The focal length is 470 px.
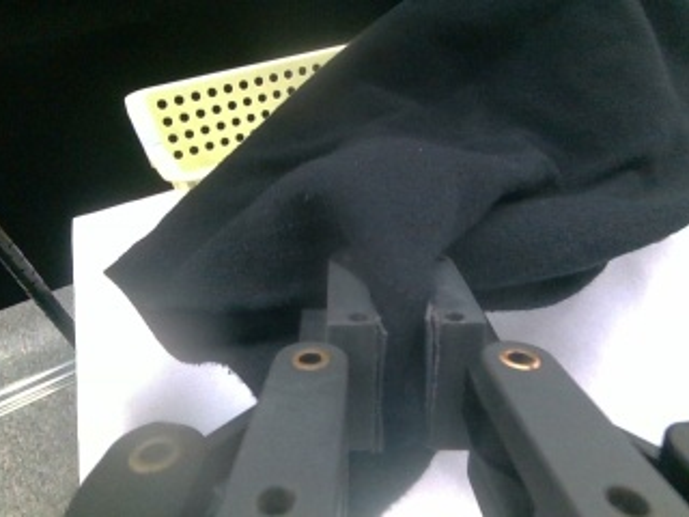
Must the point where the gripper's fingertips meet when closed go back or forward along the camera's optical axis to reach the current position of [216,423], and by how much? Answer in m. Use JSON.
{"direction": "forward", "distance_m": 0.108}

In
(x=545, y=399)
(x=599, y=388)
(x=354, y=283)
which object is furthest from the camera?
(x=599, y=388)

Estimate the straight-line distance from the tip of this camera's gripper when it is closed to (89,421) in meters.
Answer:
0.195

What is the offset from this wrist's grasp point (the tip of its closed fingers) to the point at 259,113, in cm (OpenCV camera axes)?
(-9.1, -14.7, 33.8)

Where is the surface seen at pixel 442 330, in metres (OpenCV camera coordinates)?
(0.016, 0.012, 0.078)

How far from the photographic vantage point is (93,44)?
97.0 centimetres

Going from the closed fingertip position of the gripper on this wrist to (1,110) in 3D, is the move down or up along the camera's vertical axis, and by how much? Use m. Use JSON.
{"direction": "up", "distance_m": 0.315}

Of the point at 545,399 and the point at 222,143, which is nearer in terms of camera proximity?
the point at 545,399

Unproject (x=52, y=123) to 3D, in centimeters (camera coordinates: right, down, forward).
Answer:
(-64.6, -29.8, 102.7)

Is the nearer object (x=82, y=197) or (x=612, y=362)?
(x=612, y=362)

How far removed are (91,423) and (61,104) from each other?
1.013 meters

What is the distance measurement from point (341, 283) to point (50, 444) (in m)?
1.222

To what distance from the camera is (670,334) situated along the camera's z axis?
23.4 cm

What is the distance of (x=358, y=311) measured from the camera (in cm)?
8.4

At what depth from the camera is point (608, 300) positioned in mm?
258

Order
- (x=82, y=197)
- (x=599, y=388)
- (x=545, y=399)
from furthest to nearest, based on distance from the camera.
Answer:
(x=82, y=197) > (x=599, y=388) > (x=545, y=399)

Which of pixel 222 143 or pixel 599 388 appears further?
pixel 222 143

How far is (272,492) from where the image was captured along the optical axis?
49 mm

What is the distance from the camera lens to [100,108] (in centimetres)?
105.0

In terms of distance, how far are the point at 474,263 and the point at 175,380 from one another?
18.1cm

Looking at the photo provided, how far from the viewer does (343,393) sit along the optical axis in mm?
65

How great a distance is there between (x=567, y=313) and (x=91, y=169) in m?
1.164

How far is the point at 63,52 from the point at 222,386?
3.315 ft

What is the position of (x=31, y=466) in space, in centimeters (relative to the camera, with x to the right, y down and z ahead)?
(-67.7, 44.9, 100.1)

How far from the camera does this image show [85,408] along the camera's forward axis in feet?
0.780

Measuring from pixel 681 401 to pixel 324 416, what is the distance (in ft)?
0.705

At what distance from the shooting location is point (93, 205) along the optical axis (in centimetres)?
118.5
